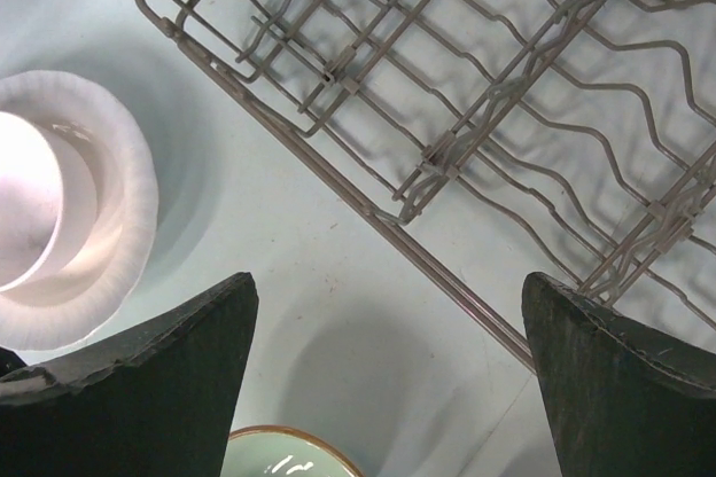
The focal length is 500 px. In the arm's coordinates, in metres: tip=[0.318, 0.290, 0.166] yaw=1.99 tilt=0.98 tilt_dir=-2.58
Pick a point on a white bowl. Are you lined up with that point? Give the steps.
White bowl: at (4, 193)
Where the gripper would land, going straight down: (441, 273)
Error right in the picture ≈ -0.297 m
Error up in the picture ≈ 0.057 m
Picture right, in the arm's axes = (cos(yaw), sin(yaw)) = (cos(1.99), sin(1.99)) = (-0.407, 0.913)
Picture up, in the arm's axes = (-sin(yaw), cos(yaw)) = (-0.913, -0.407)
Move = error right · picture right + error up · picture up = -0.297 · (-0.407, 0.913) + 0.057 · (-0.913, -0.407) = (0.069, -0.294) m
New position = tip + move = (0.318, 0.290) + (0.069, -0.294) = (0.387, -0.004) m
Distance to move = √(0.069² + (-0.294)²) = 0.302 m
Lined up (within 0.02 m)? 0.302 ≥ 0.02, so no
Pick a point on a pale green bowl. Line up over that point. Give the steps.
Pale green bowl: at (281, 463)
Where the gripper would land, going straight down: (441, 273)
Error right in the picture ≈ -0.098 m
Error up in the picture ≈ -0.115 m
Picture right, in the arm's axes = (cos(yaw), sin(yaw)) = (cos(1.99), sin(1.99)) = (-0.407, 0.913)
Picture up, in the arm's axes = (-sin(yaw), cos(yaw)) = (-0.913, -0.407)
Move = error right · picture right + error up · picture up = -0.098 · (-0.407, 0.913) + (-0.115) · (-0.913, -0.407) = (0.145, -0.043) m
New position = tip + move = (0.318, 0.290) + (0.145, -0.043) = (0.463, 0.247) m
Distance to move = √(0.145² + (-0.043)²) = 0.151 m
Lined up before the move (within 0.02 m)? 0.151 ≥ 0.02, so no
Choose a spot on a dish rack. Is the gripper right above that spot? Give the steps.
Dish rack: at (578, 114)
Where the gripper would land, going straight down: (441, 273)
Error right in the picture ≈ 0.083 m
Error up in the picture ≈ 0.092 m
Picture right, in the arm's axes = (cos(yaw), sin(yaw)) = (cos(1.99), sin(1.99)) = (-0.407, 0.913)
Picture up, in the arm's axes = (-sin(yaw), cos(yaw)) = (-0.913, -0.407)
Move = error right · picture right + error up · picture up = 0.083 · (-0.407, 0.913) + 0.092 · (-0.913, -0.407) = (-0.118, 0.038) m
New position = tip + move = (0.318, 0.290) + (-0.118, 0.038) = (0.200, 0.328) m
Distance to move = √((-0.118)² + 0.038²) = 0.124 m
Lined up (within 0.02 m)? 0.124 ≥ 0.02, so no
